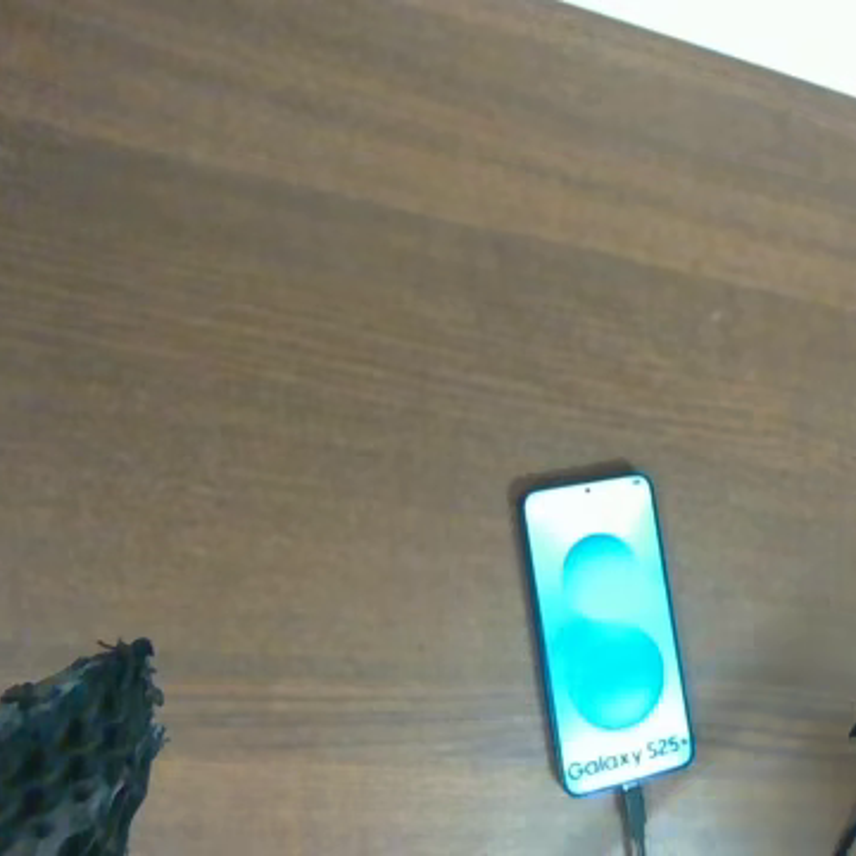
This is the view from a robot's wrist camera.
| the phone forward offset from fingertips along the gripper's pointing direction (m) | 0.237 |
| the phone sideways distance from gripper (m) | right by 0.044 |
